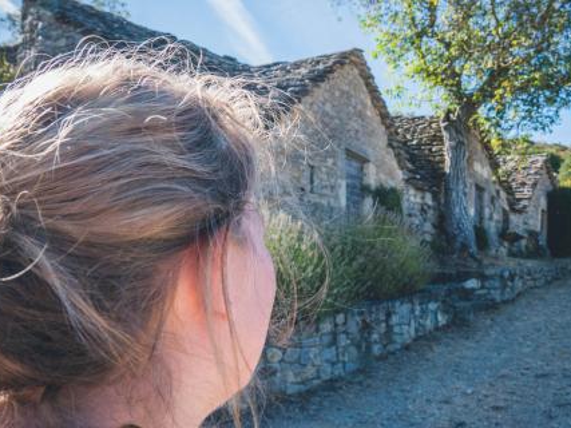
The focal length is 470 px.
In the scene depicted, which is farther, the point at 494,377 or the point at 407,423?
the point at 494,377

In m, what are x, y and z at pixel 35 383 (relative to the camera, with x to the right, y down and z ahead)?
(-0.42, 0.28, 0.82)

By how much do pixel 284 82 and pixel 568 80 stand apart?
660 cm

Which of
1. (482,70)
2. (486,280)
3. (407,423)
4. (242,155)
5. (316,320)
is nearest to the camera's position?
(242,155)

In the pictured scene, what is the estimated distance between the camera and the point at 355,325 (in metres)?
5.86

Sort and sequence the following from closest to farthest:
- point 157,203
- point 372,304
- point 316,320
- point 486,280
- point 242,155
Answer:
1. point 157,203
2. point 242,155
3. point 316,320
4. point 372,304
5. point 486,280

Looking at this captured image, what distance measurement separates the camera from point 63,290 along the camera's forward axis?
29.9 inches

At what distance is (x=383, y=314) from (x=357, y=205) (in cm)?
508

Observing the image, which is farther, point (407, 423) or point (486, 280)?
point (486, 280)

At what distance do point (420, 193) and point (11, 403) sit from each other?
12669 millimetres

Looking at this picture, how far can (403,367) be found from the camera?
5958mm

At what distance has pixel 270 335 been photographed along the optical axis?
4.53 m

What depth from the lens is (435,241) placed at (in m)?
12.7

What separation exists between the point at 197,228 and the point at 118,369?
28 cm

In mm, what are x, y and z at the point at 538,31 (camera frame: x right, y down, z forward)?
(5806, -4195, 10412)

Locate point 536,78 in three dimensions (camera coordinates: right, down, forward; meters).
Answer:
(5.56, -3.00, 10.03)

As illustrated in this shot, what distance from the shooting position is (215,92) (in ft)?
3.98

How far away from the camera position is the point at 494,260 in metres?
12.8

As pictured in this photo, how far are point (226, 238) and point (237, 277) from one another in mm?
104

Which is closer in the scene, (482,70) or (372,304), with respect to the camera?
(372,304)

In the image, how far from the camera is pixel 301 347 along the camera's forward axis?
16.7 feet

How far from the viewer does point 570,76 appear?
33.2 ft

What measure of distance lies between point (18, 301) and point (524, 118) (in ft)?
40.0
